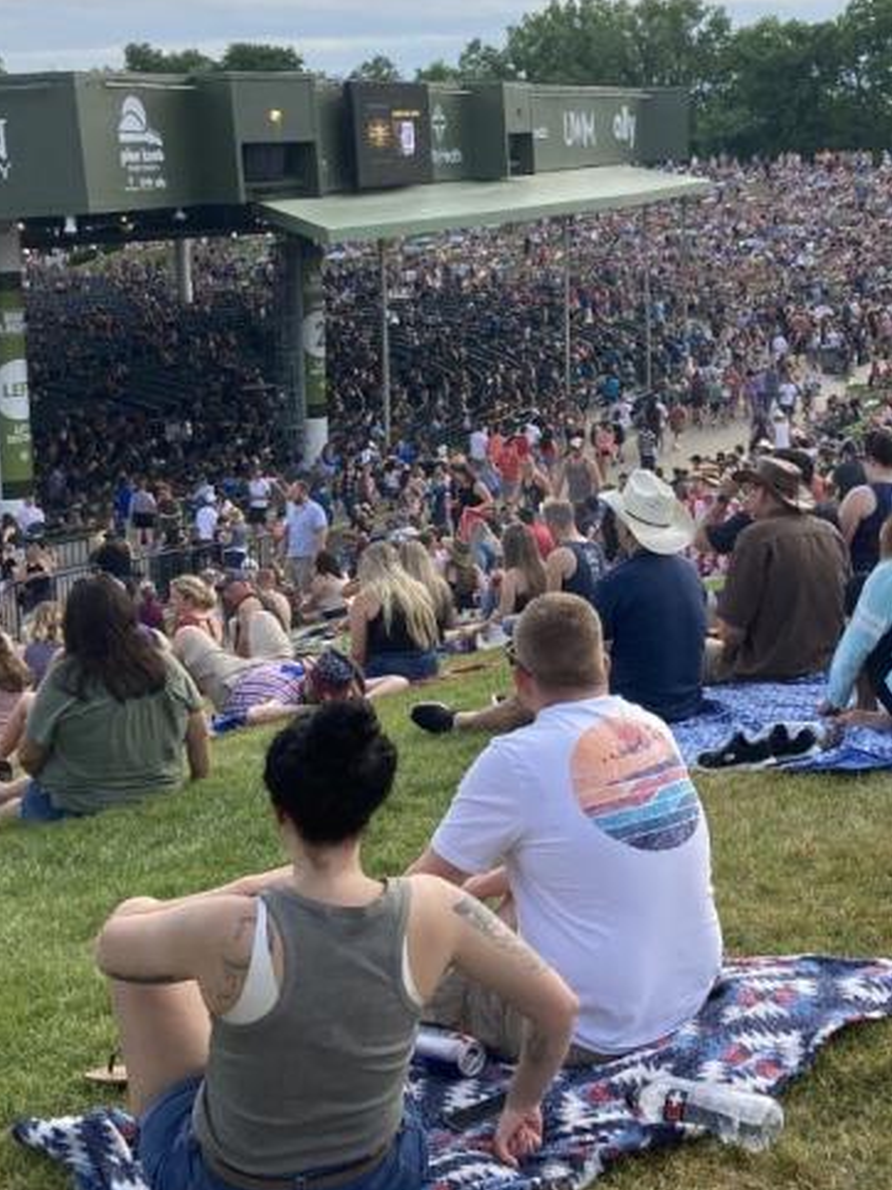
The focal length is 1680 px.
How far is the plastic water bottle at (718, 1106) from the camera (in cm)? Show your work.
Edges: (637, 1090), (782, 1128)
Real span ≈ 34.8 cm
Span in the image = sqrt((782 - 637)^2 + (1128 - 1090)^2) = 150 px
Depth = focal length * real span / span in the image = 1680 * 34.8 / 150 = 389.8 cm
